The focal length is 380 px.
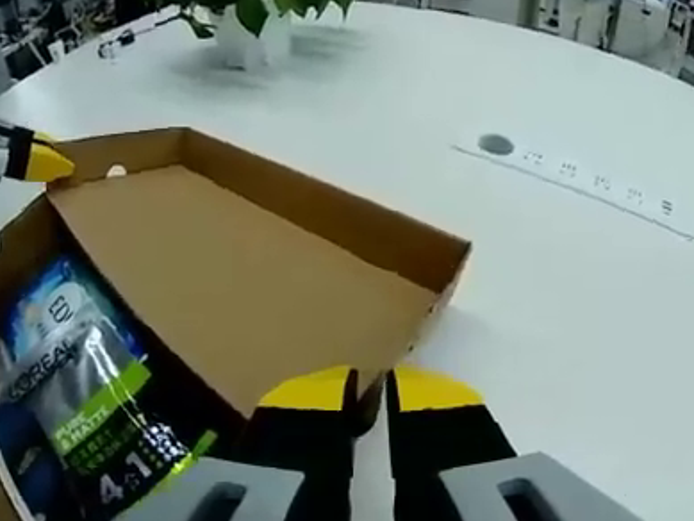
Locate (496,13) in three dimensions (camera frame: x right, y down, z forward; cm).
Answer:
(117.5, -191.0, 230.9)

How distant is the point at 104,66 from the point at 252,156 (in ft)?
2.831

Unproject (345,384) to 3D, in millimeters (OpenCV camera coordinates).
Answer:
(-1, 35, 103)

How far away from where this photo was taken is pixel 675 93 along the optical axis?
0.481 meters

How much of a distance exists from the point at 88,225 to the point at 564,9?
9.103ft

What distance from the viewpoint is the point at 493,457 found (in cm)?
6.7

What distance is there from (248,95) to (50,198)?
355mm

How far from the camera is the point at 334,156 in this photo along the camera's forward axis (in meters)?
0.384

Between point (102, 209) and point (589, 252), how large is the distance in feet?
1.298

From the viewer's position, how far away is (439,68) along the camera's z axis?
0.529 m

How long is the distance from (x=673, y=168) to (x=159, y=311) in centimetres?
54.8

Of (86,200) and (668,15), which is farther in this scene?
(668,15)

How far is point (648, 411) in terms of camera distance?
179 millimetres

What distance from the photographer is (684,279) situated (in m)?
0.237

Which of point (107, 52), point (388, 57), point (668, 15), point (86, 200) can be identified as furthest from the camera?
point (668, 15)

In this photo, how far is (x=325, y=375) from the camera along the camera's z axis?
10.9 cm

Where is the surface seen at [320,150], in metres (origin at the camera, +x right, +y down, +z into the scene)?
(-0.030, -0.118, 0.393)

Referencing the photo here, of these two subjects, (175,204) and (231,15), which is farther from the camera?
(231,15)

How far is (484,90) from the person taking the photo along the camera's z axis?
0.471 meters

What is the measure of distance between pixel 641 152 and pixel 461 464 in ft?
1.600

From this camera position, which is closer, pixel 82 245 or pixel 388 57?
pixel 82 245

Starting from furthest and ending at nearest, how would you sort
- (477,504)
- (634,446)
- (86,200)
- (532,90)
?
(532,90) → (86,200) → (634,446) → (477,504)

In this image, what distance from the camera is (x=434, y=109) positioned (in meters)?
0.438
